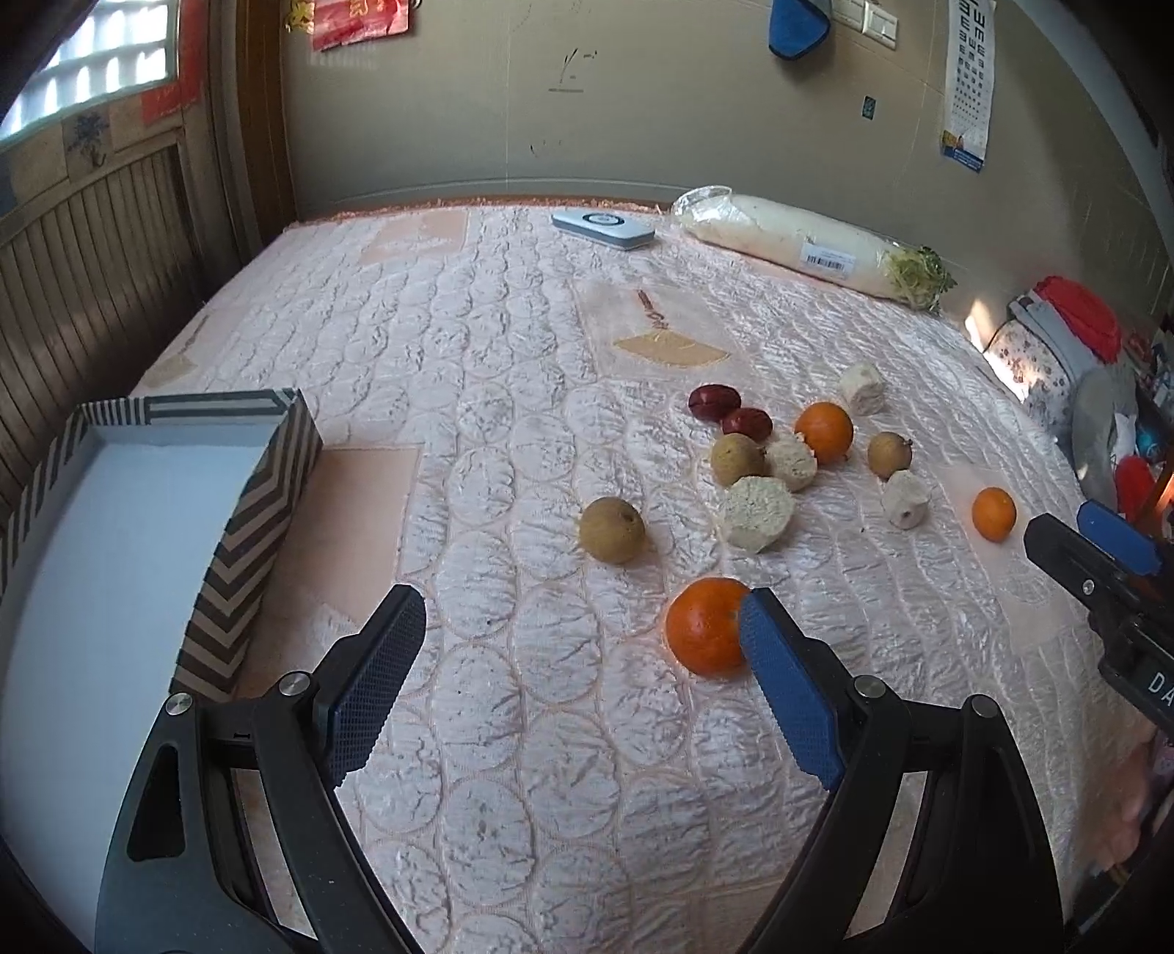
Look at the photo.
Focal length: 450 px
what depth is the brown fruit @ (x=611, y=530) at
Approx. 15.9 centimeters

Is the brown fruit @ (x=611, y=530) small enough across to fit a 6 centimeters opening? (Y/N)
Y

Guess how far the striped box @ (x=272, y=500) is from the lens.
Approx. 15.2 centimeters

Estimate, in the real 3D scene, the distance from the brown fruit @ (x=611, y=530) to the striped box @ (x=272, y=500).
Approx. 13.6 centimeters

